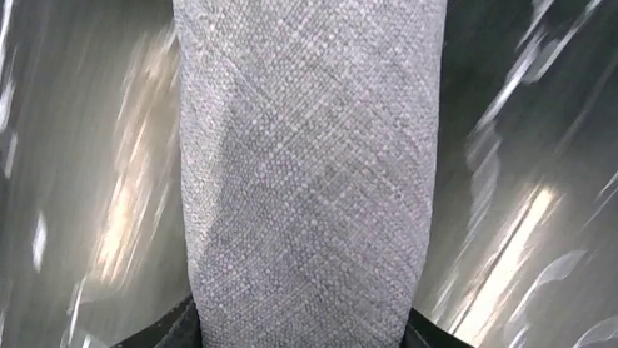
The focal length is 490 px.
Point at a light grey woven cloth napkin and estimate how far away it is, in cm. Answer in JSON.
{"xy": [312, 29], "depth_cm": 8.9}
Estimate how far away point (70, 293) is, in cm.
15.5
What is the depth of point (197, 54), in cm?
9.9
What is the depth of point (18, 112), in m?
0.135
